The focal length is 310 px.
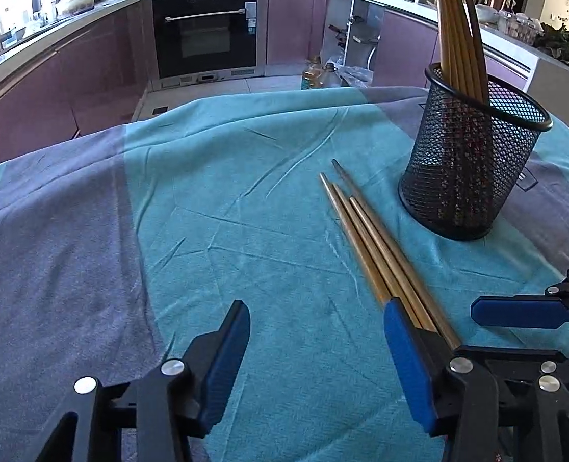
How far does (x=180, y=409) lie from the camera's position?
2.55 inches

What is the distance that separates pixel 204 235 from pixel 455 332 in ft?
0.47

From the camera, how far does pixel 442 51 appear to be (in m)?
0.15

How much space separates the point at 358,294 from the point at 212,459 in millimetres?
104

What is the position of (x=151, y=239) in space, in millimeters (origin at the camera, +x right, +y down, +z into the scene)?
(-78, 5, 172)

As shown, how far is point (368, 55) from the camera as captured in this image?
1.42m

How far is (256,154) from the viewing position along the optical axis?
22.6 cm

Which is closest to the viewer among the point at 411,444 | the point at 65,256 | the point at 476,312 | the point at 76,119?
the point at 411,444

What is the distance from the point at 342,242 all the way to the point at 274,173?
73 millimetres

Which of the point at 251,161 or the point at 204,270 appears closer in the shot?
the point at 204,270

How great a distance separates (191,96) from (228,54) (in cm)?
42.5

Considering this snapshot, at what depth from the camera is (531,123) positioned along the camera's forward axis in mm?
112

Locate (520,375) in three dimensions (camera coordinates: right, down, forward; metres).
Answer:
(0.077, 0.050, 0.074)

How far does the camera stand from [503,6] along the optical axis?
0.80 m

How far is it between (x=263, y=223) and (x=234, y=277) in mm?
41

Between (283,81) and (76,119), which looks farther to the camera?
(283,81)

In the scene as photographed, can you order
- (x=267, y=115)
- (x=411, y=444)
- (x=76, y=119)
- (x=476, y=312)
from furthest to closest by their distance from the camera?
(x=76, y=119) > (x=267, y=115) > (x=476, y=312) > (x=411, y=444)

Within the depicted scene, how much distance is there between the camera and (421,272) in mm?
161

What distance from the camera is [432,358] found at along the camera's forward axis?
76mm

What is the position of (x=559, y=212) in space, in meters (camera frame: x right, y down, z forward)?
(0.241, -0.015, 0.197)

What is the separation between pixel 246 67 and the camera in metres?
2.08

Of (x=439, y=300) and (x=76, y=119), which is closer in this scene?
(x=439, y=300)

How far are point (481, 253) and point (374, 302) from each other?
0.278 ft
